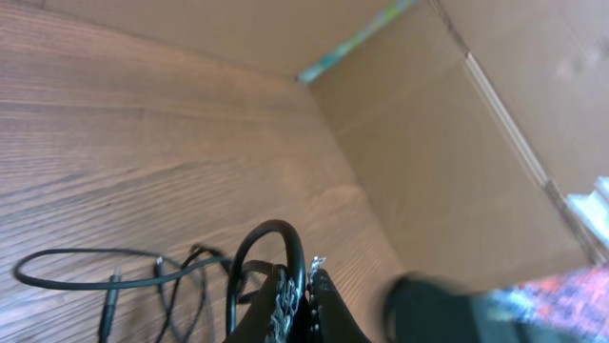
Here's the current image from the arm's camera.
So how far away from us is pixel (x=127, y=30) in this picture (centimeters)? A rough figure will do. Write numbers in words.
Fifty-three centimetres

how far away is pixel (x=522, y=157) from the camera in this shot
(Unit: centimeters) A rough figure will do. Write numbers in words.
Seventy-eight centimetres

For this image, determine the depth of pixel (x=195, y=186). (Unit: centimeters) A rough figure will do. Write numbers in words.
Forty-nine centimetres

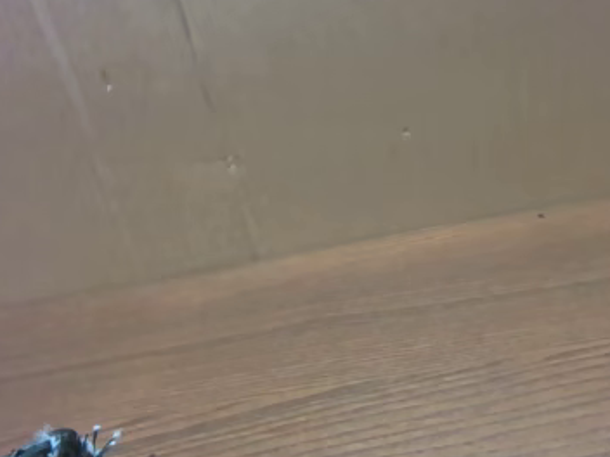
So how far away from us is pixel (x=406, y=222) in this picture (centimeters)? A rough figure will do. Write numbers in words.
Sixty-three centimetres

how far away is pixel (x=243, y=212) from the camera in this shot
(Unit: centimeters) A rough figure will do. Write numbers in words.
Sixty-five centimetres

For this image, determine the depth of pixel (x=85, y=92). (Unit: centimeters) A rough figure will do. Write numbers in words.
Sixty-two centimetres

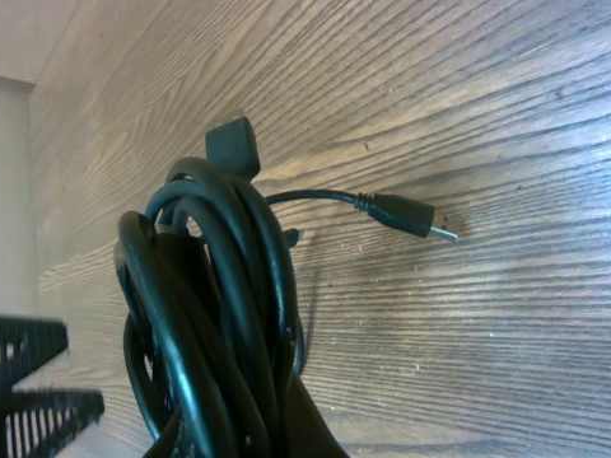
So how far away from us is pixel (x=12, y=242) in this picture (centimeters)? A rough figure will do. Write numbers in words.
Seventy-six centimetres

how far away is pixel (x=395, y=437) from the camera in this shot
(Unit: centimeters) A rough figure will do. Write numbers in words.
Twenty-three centimetres

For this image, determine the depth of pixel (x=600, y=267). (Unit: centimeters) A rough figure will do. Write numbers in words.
Seventeen centimetres

